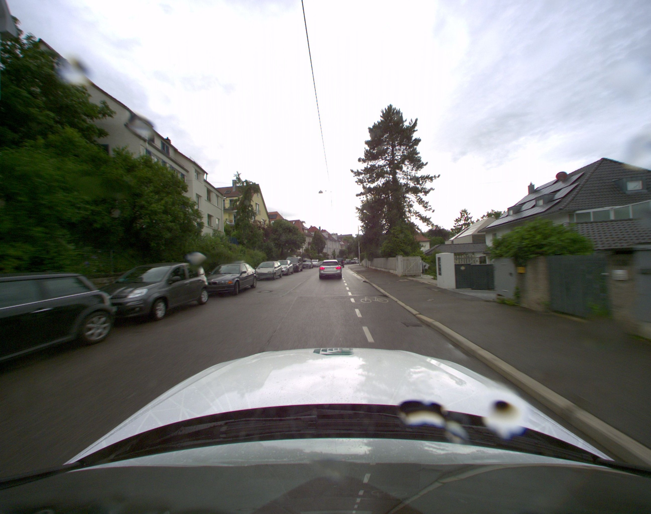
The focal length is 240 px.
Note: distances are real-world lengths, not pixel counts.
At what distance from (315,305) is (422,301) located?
3456mm

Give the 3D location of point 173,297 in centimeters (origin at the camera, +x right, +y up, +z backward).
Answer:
(-455, -119, -707)

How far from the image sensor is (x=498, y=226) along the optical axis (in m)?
29.1

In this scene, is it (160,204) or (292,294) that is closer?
(292,294)

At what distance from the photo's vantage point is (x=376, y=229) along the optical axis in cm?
2233

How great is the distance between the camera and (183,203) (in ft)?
44.5

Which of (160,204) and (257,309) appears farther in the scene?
(160,204)

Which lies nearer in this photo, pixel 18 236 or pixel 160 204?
pixel 18 236

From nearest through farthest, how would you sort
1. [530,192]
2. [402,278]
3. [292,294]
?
[292,294] → [402,278] → [530,192]

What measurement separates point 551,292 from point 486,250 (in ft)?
6.98

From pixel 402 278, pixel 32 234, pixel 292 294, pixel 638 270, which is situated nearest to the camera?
pixel 638 270

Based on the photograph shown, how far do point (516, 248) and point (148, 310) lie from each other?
9447 mm

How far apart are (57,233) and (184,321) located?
5.04 m

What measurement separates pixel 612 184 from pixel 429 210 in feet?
44.4

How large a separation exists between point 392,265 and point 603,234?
11682mm

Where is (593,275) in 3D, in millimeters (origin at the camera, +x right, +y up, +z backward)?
(4779, -356, -4413)

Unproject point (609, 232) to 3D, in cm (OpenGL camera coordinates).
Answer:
(1293, 107, -1126)

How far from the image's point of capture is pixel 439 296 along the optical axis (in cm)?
851

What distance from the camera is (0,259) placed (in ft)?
19.7

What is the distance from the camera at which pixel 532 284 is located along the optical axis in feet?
18.9

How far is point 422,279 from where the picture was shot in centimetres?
1580

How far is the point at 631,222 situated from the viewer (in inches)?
476

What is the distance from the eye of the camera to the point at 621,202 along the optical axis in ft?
58.8
